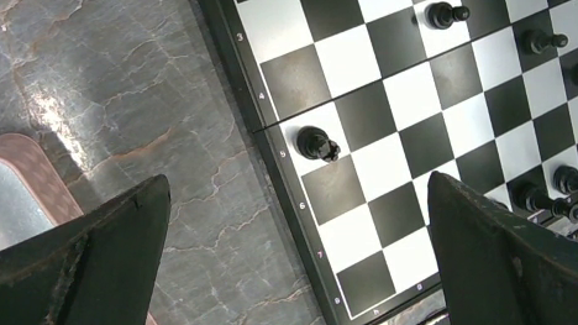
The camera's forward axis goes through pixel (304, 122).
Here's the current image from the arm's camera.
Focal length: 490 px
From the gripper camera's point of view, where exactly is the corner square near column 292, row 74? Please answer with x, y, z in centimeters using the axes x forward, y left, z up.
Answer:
(25.4, 0.6, 2.5)
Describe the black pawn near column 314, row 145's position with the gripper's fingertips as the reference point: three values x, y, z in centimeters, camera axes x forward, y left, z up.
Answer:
(10.0, -0.8, 0.8)
